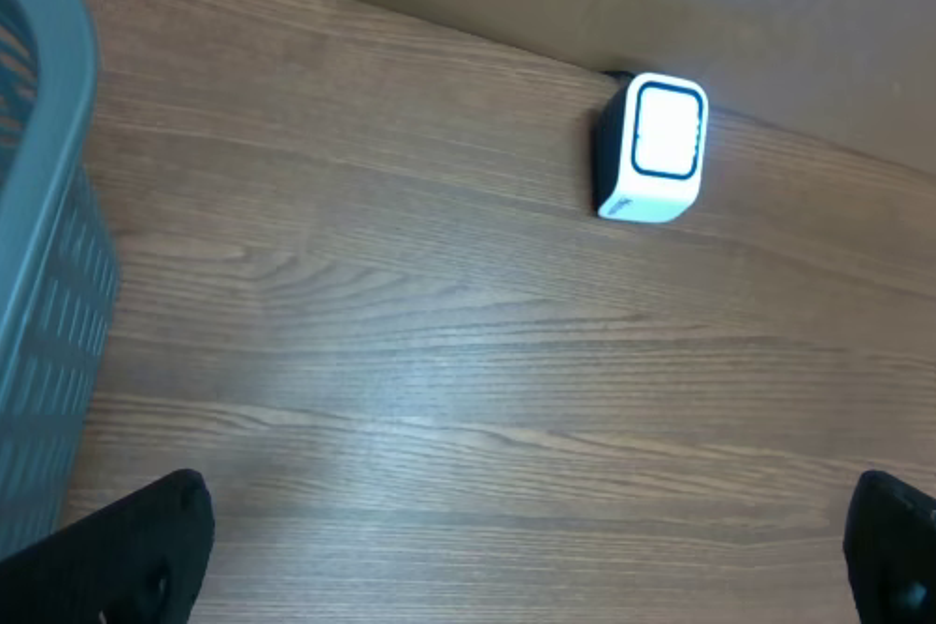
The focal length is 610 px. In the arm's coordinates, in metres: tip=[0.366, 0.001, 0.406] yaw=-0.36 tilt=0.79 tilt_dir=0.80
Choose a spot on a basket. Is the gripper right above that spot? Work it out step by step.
Basket: pixel (15, 243)
Spot straight below the gripper: (314, 454)
Gap right in the picture ≈ -0.118 m
Gap up in the picture ≈ 0.070 m
Picture right, in the arm's axes = (cos(yaw), sin(yaw)) = (cos(-0.36), sin(-0.36)) = (0.936, -0.352)
Picture up, in the arm's axes = (-sin(yaw), cos(yaw)) = (0.352, 0.936)
Move = gap right × picture right + gap up × picture up = -0.118 × (0.936, -0.352) + 0.070 × (0.352, 0.936) = (-0.086, 0.107) m
New position = tip + move = (0.366, 0.001) + (-0.086, 0.107) = (0.280, 0.108) m
Distance to move = √((-0.086)² + 0.107²) = 0.137 m
Lined up (within 0.02 m)? 0.137 ≥ 0.02, so no
